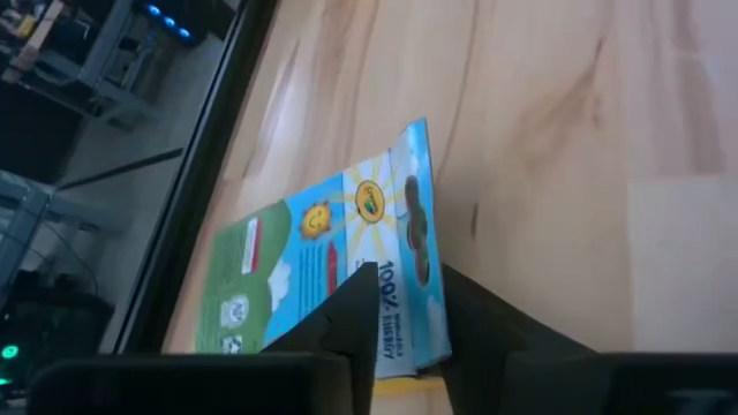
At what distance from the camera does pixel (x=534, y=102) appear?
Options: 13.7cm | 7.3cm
13.7cm
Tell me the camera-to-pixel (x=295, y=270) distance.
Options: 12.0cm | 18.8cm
12.0cm
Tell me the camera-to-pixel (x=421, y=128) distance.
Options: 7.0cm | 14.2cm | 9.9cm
9.9cm
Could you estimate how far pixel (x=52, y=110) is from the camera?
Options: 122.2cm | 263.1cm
263.1cm
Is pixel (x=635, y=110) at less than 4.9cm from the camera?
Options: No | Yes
No
